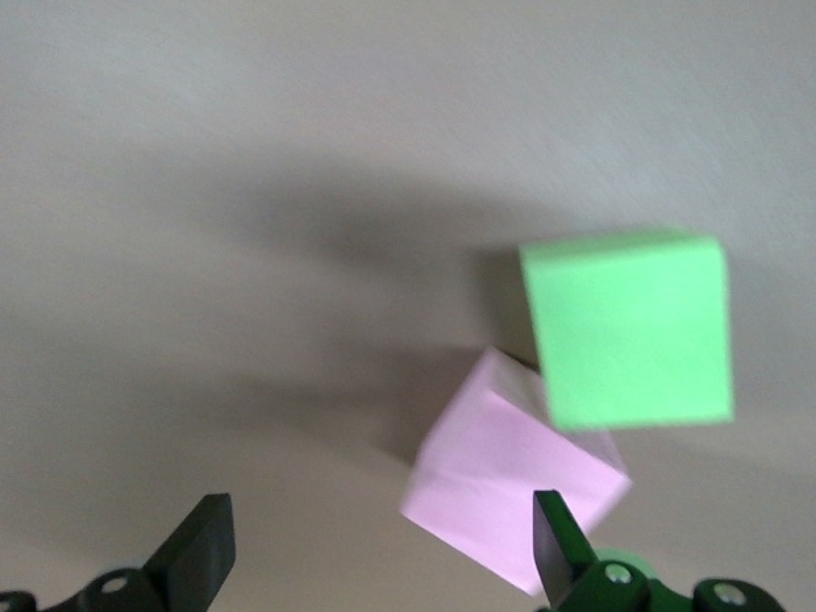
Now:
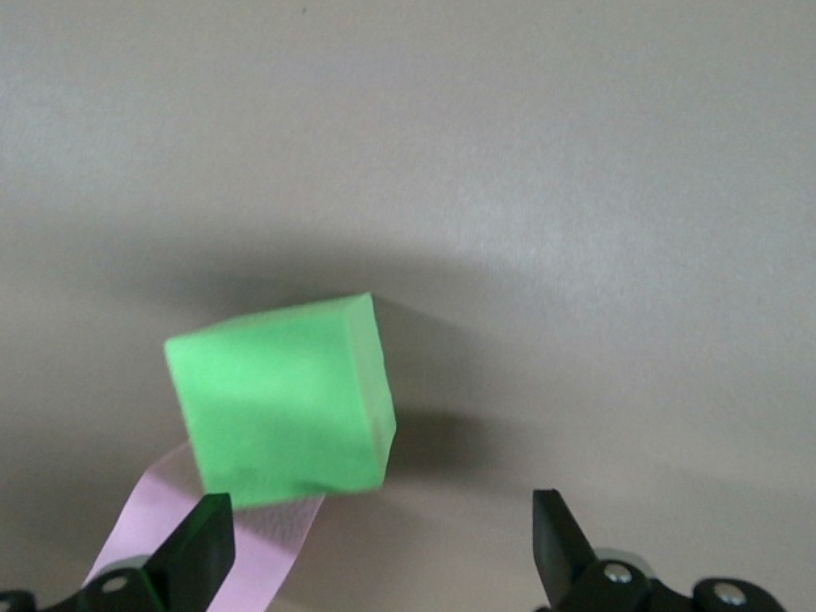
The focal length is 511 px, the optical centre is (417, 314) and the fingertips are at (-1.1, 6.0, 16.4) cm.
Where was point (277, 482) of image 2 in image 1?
[628, 405]
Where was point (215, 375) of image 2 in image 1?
[575, 298]
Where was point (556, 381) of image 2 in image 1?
out of view
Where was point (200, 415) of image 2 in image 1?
[557, 336]
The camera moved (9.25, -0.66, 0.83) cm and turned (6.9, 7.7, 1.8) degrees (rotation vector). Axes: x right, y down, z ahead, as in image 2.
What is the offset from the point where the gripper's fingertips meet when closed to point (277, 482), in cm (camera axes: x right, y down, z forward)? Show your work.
Same point in image 1: (628, 405)
Lens distortion: small
With the camera's turn undone = (628, 405) rotated by (-6.9, -7.7, -1.8) degrees = (560, 459)
Disparity in x = 560 − 277 = 283 px
Pixels from centre = 560 − 417 = 143 px
Depth = (focal length × move right − pixels from centre × move ahead) / disparity = (511 × 9.25 − 143 × 0.83) / 283 = (4726.75 − 118.69) / 283 = 4608.06 / 283 = 16.3 cm
Right of the camera = (x − centre x) × depth / focal length = (277 − 417) × 16.3 / 511 = -4.5 cm
Down from the camera = (y − centre y) × depth / focal length = (482 − 314) × 16.3 / 511 = 5.4 cm
From the fingertips = (right, down, depth) − fingertips = (-4.5, 5.4, 16.3) − (-1.1, 6.0, 16.4) = (-3.4, -0.6, -0.1) cm
Between the fingers? maybe
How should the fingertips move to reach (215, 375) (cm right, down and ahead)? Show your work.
Same point in image 1: (575, 298)
Lens distortion: small
With the camera's turn undone = (575, 298) rotated by (-6.9, -7.7, -1.8) degrees = (503, 356)
Disparity in x = 503 − 215 = 288 px
Pixels from centre = 503 − 417 = 86 px
Depth = (focal length × move right − pixels from centre × move ahead) / disparity = (511 × 9.25 − 86 × 0.83) / 288 = (4726.75 − 71.38) / 288 = 4655.37 / 288 = 16.2 cm
Right of the camera = (x − centre x) × depth / focal length = (215 − 417) × 16.2 / 511 = -6.4 cm
Down from the camera = (y − centre y) × depth / focal length = (375 − 314) × 16.2 / 511 = 1.9 cm
From the fingertips = (right, down, depth) − fingertips = (-6.4, 1.9, 16.2) − (-1.1, 6.0, 16.4) = (-5.3, -4.1, -0.2) cm
Between the fingers? no
